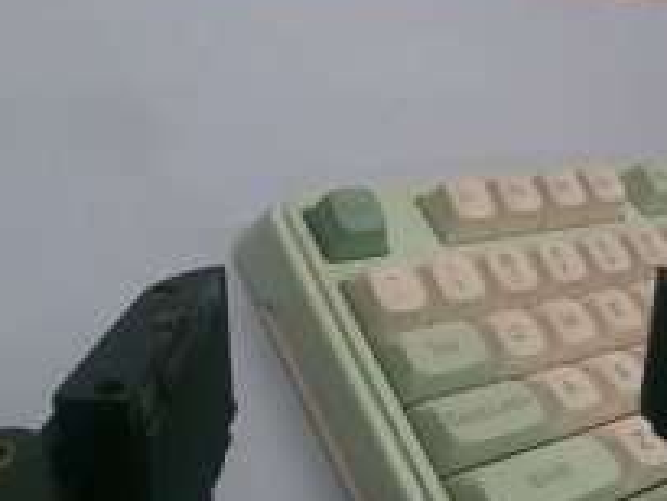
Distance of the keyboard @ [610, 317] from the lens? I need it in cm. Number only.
19.4
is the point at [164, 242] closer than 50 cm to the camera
Yep.
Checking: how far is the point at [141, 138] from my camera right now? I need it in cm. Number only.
25.8
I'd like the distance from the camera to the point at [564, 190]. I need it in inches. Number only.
8.8
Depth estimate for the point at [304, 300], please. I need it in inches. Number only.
7.2
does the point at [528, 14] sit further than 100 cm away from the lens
Nope.
